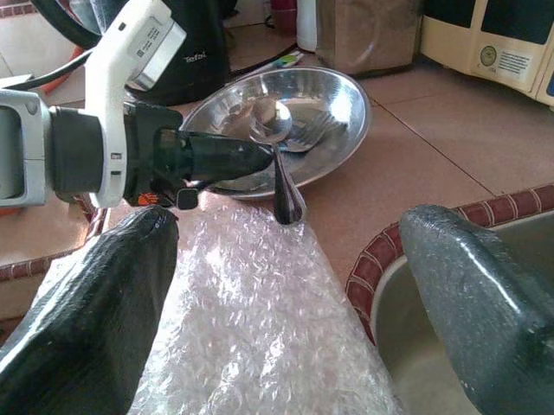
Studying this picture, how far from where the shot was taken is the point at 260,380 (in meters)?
0.133

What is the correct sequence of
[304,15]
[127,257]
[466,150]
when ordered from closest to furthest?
[127,257] → [466,150] → [304,15]

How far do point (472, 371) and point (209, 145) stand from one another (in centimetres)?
18.5

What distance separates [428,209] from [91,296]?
0.261 ft

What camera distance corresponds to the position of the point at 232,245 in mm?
192

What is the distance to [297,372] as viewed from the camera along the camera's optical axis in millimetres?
133

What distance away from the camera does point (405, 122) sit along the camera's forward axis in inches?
13.76

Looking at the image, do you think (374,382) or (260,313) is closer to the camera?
(374,382)

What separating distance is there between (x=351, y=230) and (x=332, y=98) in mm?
133

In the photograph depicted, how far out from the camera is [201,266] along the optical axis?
0.612ft

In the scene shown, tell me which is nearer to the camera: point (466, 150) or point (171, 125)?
point (171, 125)

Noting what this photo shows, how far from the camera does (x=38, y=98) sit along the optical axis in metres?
0.167

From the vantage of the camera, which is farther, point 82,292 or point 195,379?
point 195,379

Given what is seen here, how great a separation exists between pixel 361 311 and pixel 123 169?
0.498ft

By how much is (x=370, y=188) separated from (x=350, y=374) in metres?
0.169

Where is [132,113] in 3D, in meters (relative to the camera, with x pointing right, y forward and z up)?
(-0.082, 0.196, 0.050)

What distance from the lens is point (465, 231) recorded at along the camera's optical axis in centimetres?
7.4

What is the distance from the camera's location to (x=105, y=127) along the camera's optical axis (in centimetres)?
18.3

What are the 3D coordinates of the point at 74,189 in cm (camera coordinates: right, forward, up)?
(-10.8, 18.4, 0.6)

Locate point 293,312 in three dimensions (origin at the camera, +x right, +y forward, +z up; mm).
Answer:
(8, 154, -50)

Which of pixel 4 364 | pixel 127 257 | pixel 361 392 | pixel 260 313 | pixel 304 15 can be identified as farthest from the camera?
pixel 304 15

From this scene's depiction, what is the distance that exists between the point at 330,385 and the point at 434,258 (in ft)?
0.246

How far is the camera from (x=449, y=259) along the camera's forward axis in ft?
0.244
